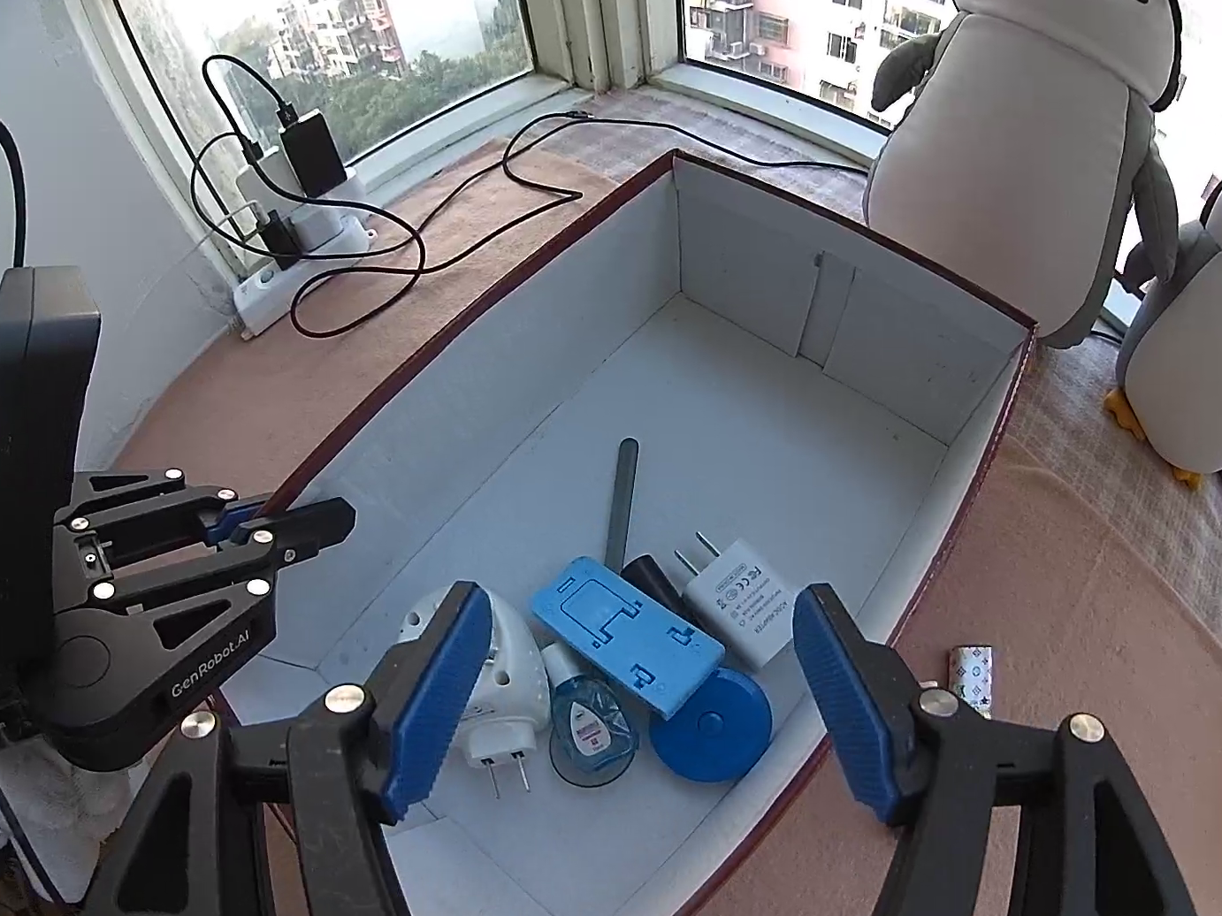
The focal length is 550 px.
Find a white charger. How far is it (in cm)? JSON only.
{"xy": [737, 601], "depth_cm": 21.2}
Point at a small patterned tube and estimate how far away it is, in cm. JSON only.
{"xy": [972, 670], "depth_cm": 19.7}
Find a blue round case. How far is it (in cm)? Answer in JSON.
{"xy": [709, 728], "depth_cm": 19.6}
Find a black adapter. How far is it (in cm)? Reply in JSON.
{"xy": [648, 573], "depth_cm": 22.9}
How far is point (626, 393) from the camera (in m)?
0.29
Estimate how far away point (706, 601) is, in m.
0.21
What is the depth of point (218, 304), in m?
0.34
